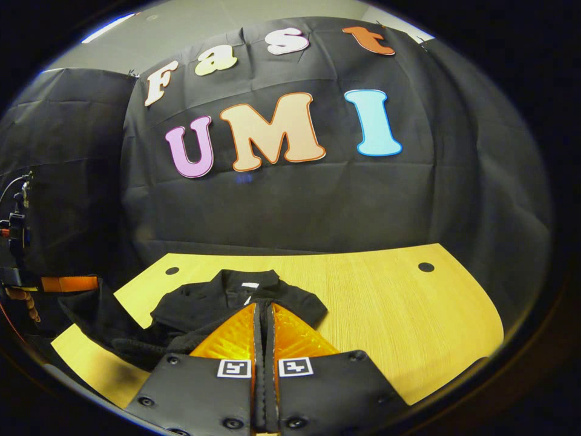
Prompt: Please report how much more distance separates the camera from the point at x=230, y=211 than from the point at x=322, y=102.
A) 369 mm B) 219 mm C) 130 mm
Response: B

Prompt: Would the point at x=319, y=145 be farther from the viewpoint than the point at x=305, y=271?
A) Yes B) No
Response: A

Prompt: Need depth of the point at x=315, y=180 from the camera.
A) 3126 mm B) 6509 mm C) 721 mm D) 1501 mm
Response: C

